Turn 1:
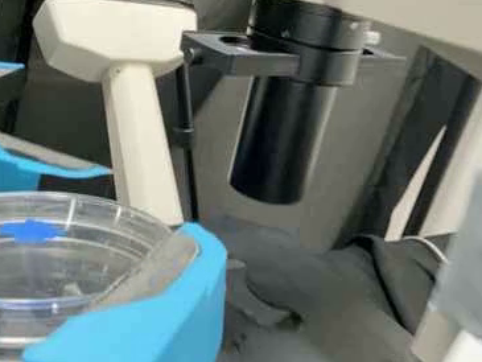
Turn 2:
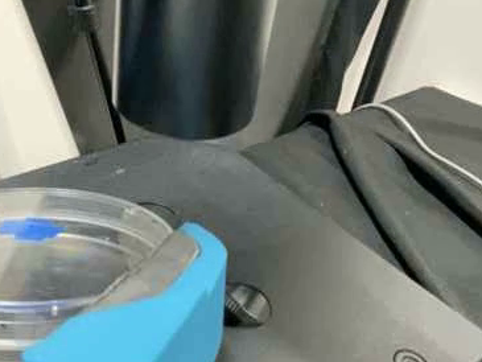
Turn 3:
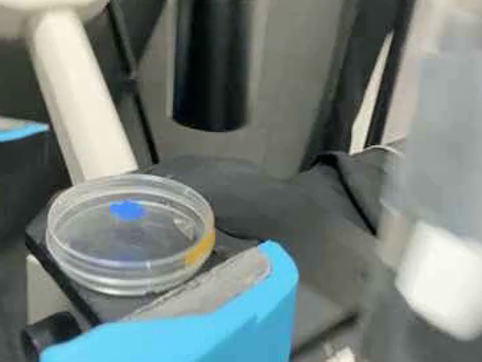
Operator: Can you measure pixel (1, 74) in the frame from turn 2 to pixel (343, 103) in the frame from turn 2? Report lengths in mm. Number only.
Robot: 817
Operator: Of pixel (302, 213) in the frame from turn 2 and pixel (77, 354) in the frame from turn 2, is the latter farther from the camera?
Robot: no
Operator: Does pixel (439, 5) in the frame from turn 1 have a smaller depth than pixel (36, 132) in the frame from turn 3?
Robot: yes
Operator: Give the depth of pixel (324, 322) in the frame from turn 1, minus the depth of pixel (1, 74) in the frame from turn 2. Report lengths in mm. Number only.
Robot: 81
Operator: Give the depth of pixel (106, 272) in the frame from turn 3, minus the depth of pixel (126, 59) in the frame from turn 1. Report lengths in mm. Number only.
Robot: -175
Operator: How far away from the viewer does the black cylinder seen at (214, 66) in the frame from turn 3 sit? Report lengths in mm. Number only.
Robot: 275
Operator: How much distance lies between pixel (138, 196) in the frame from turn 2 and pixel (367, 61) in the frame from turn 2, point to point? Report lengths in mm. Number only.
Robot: 774
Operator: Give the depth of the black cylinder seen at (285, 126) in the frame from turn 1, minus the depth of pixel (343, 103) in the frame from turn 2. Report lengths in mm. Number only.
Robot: -739
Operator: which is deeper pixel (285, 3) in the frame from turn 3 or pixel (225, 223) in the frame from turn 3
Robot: pixel (285, 3) in the frame from turn 3
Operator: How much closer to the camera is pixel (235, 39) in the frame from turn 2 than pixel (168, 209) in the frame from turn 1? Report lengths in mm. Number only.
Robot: 288
